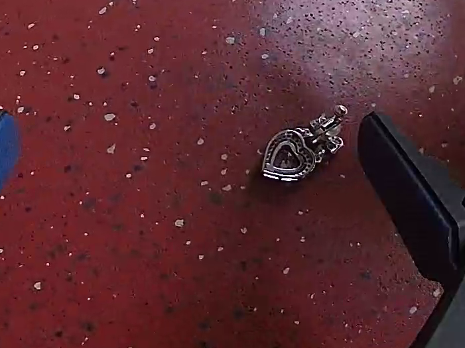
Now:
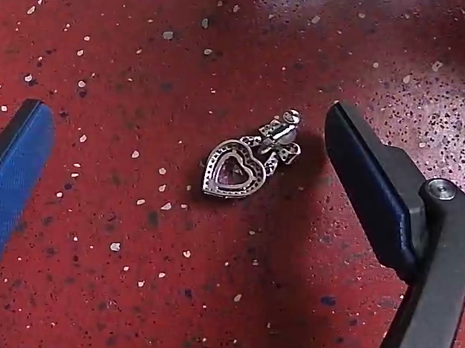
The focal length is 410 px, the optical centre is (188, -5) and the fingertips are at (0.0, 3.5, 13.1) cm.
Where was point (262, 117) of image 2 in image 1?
[311, 114]
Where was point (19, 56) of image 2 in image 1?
[92, 51]
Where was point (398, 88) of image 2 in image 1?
[424, 96]
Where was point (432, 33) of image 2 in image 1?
[453, 51]
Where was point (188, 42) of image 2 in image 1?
[248, 47]
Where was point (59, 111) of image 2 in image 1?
[130, 101]
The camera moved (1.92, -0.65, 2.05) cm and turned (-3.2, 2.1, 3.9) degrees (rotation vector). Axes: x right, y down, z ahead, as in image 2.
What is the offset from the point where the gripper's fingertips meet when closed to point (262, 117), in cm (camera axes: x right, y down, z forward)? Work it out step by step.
Same point in image 1: (311, 114)
Lens distortion: too large to triangulate
Depth ≈ 12.8 cm
Right of the camera ≈ 2.4 cm
Down from the camera ≈ 4.0 cm
Offset = (right, down, depth) - fingertips = (2.4, 4.0, 12.8) - (0.0, 3.5, 13.1) = (2.4, 0.5, -0.3) cm
Is that point where the fingertips would close? maybe
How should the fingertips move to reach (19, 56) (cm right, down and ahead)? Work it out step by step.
Same point in image 1: (92, 51)
Lens distortion: too large to triangulate
Depth ≈ 14.4 cm
Right of the camera ≈ -6.4 cm
Down from the camera ≈ 2.3 cm
Offset = (right, down, depth) - fingertips = (-6.4, 2.3, 14.4) - (0.0, 3.5, 13.1) = (-6.4, -1.2, 1.3) cm
Is that point where the fingertips would close? no
